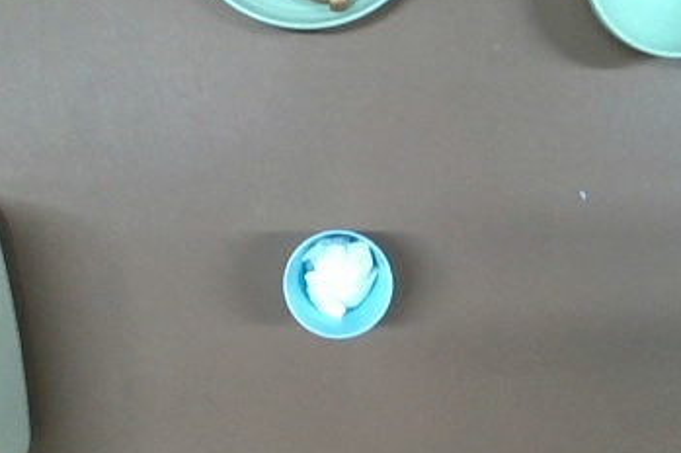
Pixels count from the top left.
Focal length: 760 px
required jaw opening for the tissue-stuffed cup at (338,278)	8.4 cm.
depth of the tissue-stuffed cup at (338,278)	58.8 cm.
